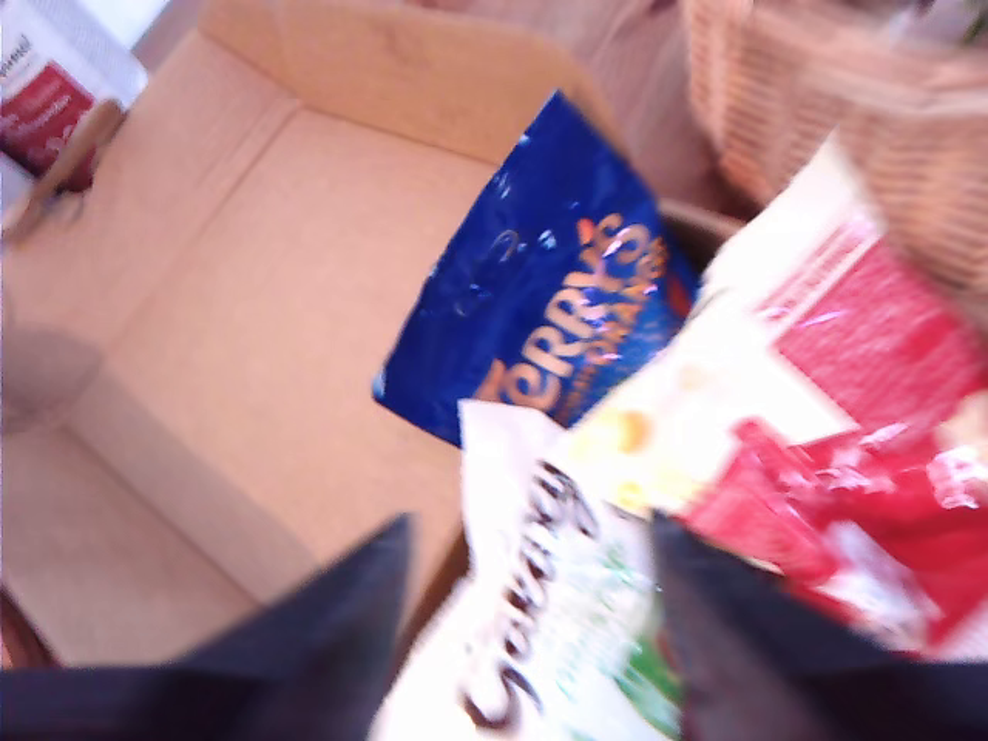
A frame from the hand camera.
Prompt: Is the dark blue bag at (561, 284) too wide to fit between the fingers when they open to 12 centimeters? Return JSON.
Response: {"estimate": false}

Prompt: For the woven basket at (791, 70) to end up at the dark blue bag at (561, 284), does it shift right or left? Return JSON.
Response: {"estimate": "left"}

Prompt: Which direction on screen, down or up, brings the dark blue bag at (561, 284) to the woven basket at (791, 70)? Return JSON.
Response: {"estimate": "up"}

